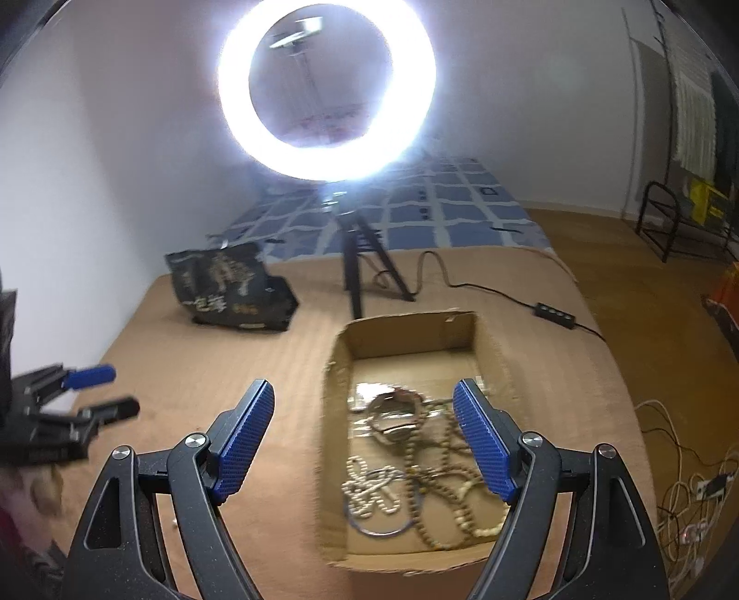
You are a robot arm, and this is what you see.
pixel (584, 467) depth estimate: 6 cm
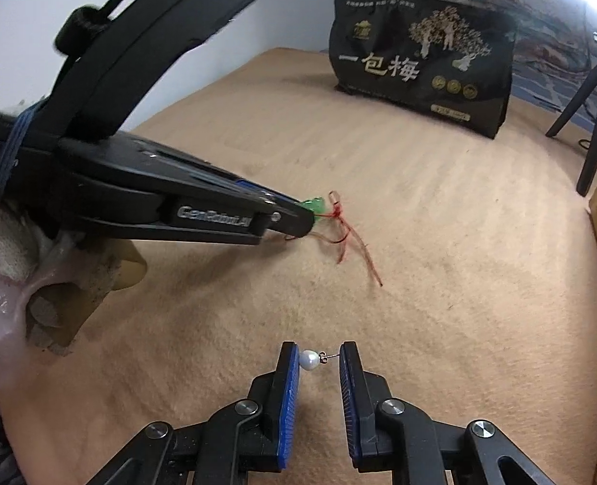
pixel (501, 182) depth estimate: 21 cm
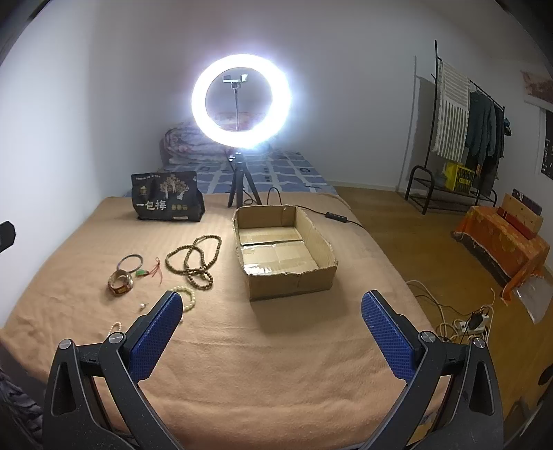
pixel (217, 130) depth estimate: 52 cm
